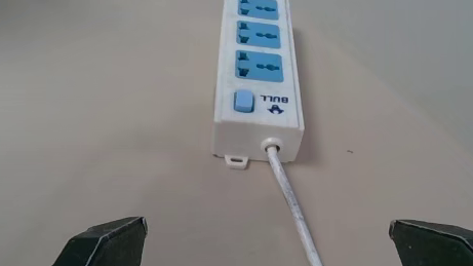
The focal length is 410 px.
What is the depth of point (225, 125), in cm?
25.1
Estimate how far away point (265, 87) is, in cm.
27.4
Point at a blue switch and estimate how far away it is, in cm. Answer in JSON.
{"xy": [244, 99], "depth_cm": 25.5}
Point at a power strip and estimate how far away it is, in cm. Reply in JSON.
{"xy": [258, 114], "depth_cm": 25.5}
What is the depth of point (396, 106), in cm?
35.5
